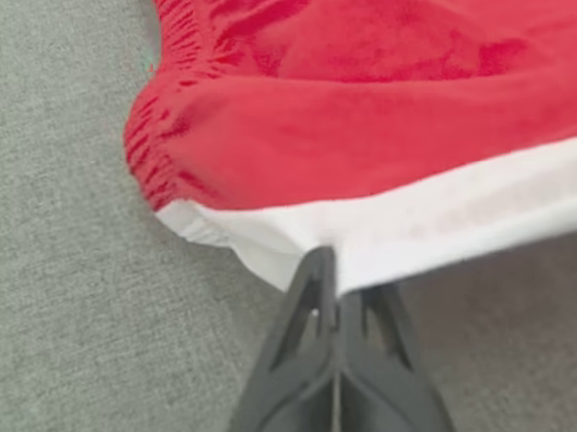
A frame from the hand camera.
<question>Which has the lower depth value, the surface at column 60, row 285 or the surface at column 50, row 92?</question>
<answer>surface at column 60, row 285</answer>
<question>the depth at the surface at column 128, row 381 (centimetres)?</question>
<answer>15.2</answer>
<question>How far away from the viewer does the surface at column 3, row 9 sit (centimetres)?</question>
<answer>25.6</answer>
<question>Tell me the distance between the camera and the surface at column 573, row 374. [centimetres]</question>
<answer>14.6</answer>
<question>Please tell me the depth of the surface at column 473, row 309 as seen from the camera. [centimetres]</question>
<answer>15.6</answer>
